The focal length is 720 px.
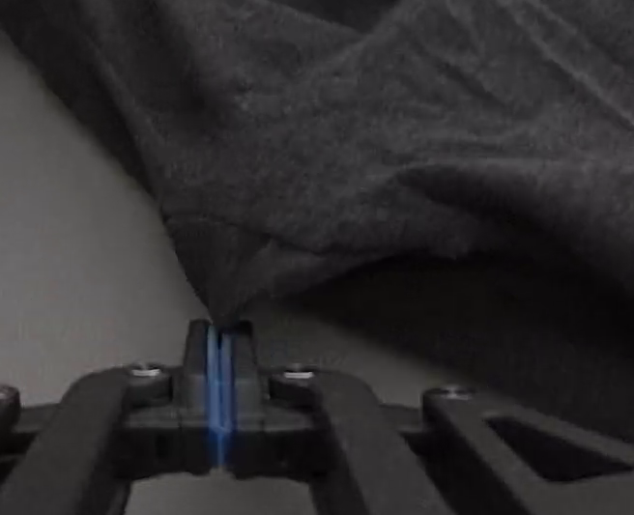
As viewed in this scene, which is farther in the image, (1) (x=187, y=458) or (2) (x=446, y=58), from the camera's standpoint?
(2) (x=446, y=58)

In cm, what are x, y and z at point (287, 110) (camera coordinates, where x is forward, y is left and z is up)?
(16.6, 0.7, 3.4)

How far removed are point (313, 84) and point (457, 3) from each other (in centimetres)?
5.4

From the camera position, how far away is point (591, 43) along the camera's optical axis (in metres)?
0.184

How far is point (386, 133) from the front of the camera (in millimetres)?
159

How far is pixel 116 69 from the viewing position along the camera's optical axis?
19.5 cm

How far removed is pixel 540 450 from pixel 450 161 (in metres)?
0.075

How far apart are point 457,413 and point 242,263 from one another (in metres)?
0.076

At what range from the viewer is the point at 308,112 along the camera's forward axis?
0.165 metres

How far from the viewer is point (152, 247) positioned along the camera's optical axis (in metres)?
0.201

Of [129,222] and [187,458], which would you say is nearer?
[187,458]

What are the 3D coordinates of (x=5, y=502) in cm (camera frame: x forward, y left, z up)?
(6.3, 2.9, -2.5)

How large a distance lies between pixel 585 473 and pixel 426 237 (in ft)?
0.243

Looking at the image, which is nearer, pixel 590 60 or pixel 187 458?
pixel 187 458

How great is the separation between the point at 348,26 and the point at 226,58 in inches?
1.93

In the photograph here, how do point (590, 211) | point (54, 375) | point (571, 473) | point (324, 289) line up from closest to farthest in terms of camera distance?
1. point (571, 473)
2. point (590, 211)
3. point (324, 289)
4. point (54, 375)

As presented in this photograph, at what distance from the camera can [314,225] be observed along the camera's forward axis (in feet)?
0.492

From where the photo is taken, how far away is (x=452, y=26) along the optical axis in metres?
0.188

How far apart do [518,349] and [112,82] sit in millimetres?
129

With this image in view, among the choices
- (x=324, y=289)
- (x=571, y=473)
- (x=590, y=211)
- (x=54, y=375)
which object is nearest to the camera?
(x=571, y=473)

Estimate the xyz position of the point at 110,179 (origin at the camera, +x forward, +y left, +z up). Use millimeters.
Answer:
(215, 63, 24)

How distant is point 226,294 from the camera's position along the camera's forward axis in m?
0.157

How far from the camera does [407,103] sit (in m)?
0.170
